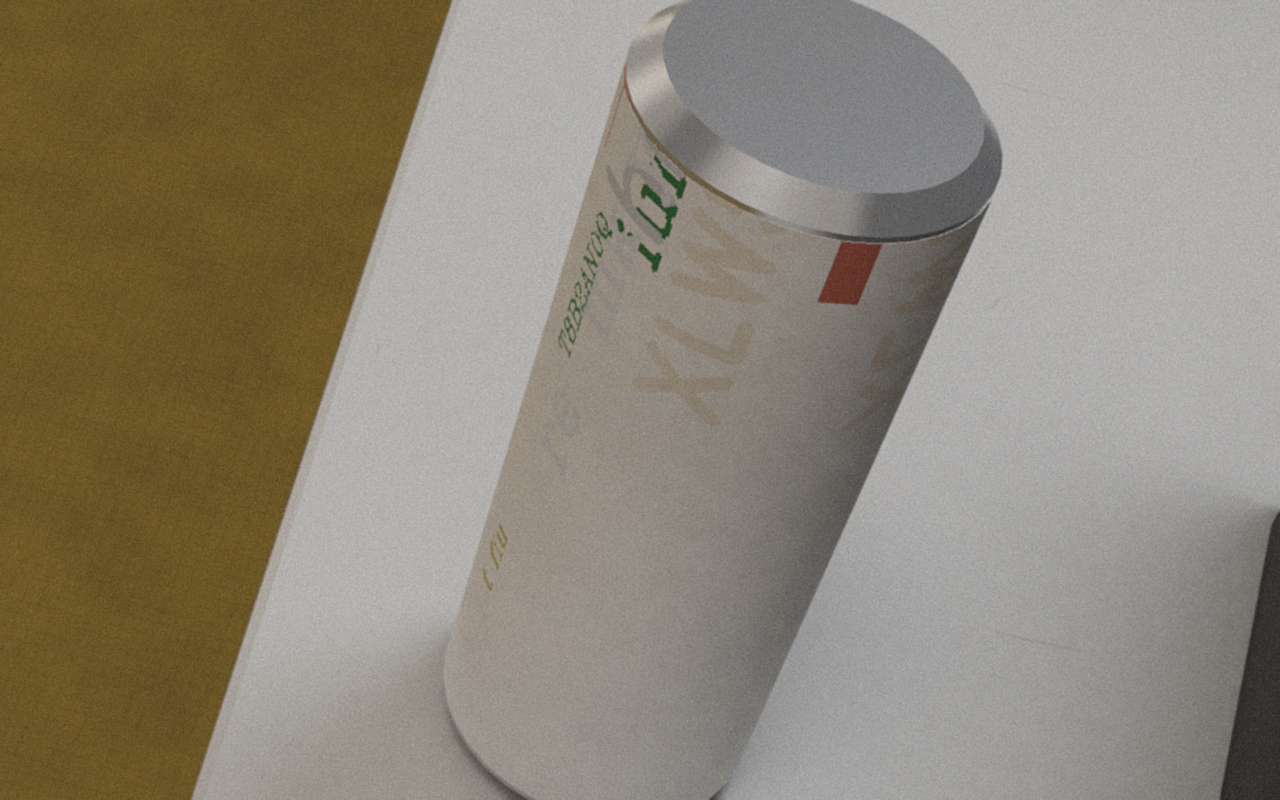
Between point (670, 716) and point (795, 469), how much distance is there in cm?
5.5

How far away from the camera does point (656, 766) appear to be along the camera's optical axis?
383 mm

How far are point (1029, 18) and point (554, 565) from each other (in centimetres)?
30.1

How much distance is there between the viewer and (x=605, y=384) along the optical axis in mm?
337

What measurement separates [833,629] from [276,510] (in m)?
1.169

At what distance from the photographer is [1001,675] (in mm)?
444

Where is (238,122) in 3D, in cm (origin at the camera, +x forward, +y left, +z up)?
(185.7, 30.7, 21.2)

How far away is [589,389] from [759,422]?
26mm

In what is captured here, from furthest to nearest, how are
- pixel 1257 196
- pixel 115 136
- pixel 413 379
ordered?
pixel 115 136
pixel 1257 196
pixel 413 379

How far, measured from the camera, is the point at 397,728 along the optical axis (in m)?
0.400

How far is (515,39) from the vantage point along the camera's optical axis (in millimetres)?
550

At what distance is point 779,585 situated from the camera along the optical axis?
359 mm

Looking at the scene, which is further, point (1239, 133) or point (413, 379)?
point (1239, 133)

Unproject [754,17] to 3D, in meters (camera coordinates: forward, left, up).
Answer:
(0.332, -0.016, 0.052)

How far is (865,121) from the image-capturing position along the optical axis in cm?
32.1

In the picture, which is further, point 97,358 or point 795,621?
point 97,358

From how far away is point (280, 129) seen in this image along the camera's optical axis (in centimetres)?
186.3
